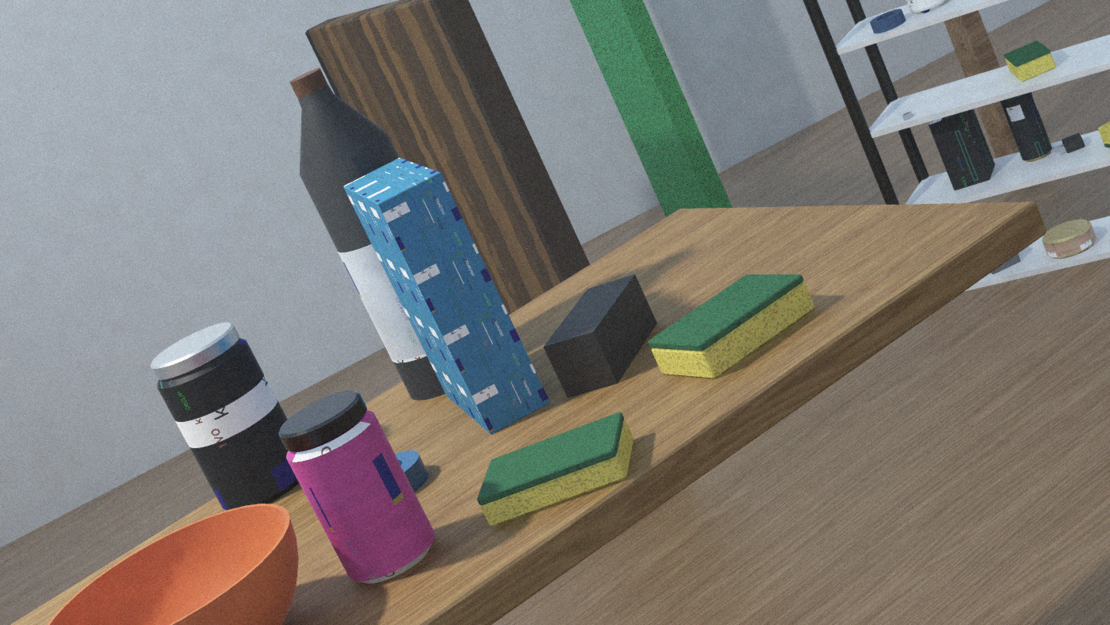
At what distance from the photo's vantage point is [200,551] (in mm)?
1377

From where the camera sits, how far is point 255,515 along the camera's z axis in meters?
1.35

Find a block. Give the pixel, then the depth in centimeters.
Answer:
(600,336), 148.9 centimeters

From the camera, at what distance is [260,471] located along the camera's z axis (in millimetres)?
1588

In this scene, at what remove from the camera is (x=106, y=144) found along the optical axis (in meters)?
4.25

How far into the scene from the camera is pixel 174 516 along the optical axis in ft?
12.98

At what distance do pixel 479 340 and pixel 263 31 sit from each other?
2.96 meters

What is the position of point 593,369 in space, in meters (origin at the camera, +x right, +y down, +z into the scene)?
(0.031, 0.046, 1.494)

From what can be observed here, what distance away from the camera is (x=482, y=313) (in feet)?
4.90

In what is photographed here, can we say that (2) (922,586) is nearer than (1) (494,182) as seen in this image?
Yes

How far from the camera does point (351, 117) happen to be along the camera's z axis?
5.336ft

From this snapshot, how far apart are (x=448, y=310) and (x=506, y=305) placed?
1.59 meters

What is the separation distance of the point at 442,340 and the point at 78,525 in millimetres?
2944

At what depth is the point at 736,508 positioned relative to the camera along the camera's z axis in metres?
2.75

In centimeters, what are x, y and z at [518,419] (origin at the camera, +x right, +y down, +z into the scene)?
(-3.0, 8.9, 151.6)

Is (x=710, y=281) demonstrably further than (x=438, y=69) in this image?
No

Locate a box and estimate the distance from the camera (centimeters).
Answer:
(447, 293), 148.1 centimeters

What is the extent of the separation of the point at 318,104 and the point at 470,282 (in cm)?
25.4
